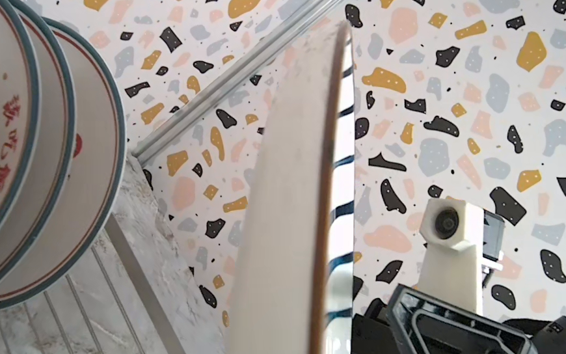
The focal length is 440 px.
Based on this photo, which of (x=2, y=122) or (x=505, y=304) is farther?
(x=505, y=304)

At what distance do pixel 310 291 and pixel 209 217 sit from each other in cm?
78.6

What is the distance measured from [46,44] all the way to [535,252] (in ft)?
2.402

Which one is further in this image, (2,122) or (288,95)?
(2,122)

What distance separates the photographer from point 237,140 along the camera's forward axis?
847 millimetres

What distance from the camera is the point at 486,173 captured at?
0.756 m

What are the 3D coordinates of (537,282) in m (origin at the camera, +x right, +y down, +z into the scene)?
(0.382, 0.149, 0.713)

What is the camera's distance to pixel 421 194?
2.529 feet

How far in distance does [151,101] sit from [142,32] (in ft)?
0.529

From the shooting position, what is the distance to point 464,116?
0.775 m

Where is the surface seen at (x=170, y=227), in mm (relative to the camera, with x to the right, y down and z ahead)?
(-205, 84, 767)

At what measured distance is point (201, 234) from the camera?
83.2 centimetres

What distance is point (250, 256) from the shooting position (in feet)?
0.224

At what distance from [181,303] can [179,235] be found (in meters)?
0.209

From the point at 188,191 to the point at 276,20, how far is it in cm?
35.2

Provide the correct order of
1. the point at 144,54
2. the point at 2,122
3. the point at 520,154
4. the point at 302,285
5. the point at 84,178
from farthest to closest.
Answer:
the point at 520,154, the point at 144,54, the point at 84,178, the point at 2,122, the point at 302,285

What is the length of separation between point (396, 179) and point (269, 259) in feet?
2.430

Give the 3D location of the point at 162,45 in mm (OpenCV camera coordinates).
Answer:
(-197, -199, 684)

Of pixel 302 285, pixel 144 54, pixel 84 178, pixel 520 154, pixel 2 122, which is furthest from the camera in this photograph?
pixel 520 154

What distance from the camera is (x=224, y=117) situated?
0.859 meters

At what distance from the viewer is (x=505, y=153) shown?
75.4cm

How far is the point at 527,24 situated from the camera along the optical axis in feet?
2.540

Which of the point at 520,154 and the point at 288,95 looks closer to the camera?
the point at 288,95
